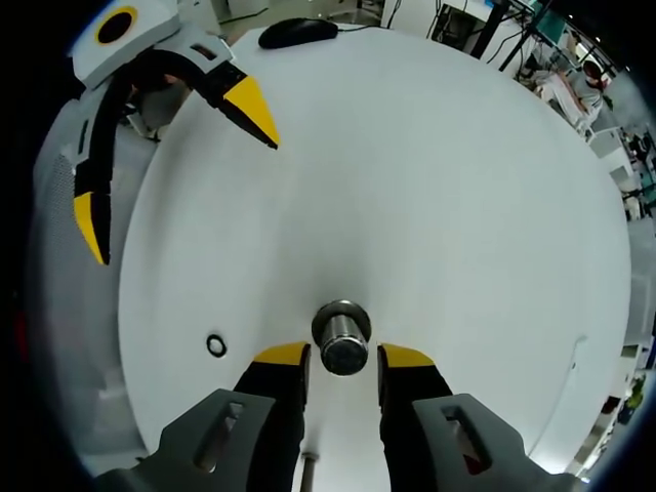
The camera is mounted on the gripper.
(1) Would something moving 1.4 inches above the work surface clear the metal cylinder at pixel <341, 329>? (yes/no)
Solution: No.
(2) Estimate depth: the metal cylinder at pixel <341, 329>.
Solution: About 3.5 inches.
